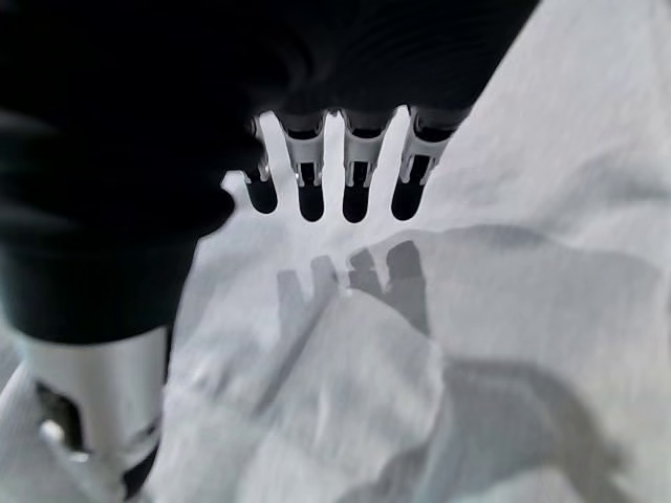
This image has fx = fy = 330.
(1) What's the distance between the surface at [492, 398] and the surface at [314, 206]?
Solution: 139 mm
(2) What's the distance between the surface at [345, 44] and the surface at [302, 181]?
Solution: 124 mm
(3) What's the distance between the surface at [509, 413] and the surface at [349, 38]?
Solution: 170 mm
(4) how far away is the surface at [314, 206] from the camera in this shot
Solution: 201 mm
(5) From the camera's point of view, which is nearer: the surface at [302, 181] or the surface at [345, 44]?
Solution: the surface at [345, 44]
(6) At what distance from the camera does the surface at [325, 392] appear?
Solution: 186 mm
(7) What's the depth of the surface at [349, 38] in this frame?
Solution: 60 mm
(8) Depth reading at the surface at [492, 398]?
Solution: 162 mm
